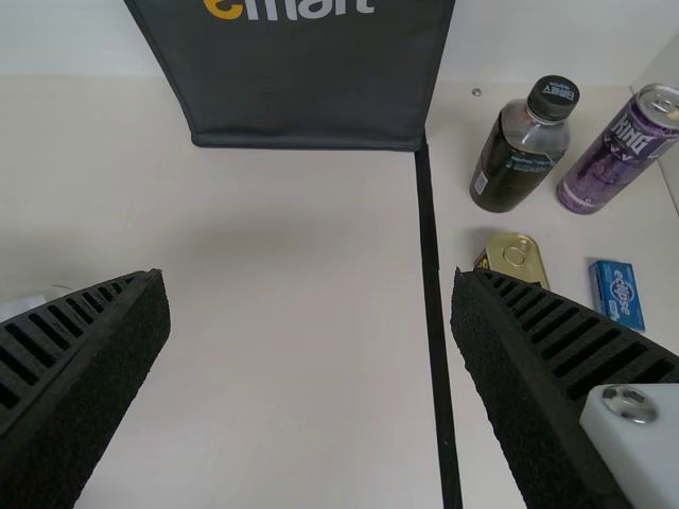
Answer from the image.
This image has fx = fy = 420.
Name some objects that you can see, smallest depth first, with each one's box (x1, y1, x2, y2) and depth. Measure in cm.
1. white object: [580, 384, 679, 509], 5.3 cm
2. purple beverage can: [557, 84, 679, 214], 37.2 cm
3. dark plastic bottle: [470, 75, 579, 212], 39.5 cm
4. gold tin can: [474, 233, 550, 289], 43.1 cm
5. black emart bag: [125, 0, 454, 151], 43.8 cm
6. small blue box: [590, 261, 645, 332], 44.3 cm

